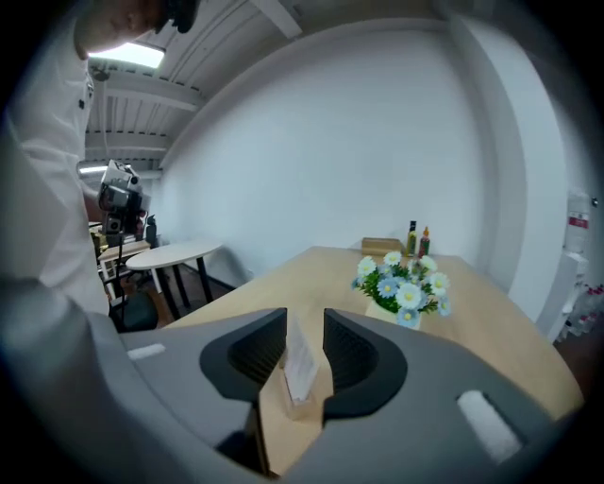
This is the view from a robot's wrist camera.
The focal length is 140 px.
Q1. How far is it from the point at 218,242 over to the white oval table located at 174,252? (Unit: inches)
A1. 18.5

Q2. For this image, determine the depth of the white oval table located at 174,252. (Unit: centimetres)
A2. 105.7

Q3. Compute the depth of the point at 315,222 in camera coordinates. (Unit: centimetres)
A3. 107.2

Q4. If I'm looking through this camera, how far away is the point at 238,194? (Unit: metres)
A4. 1.411

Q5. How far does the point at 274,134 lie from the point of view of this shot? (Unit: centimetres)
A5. 107.1

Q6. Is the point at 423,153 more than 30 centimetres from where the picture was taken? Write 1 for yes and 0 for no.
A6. 1

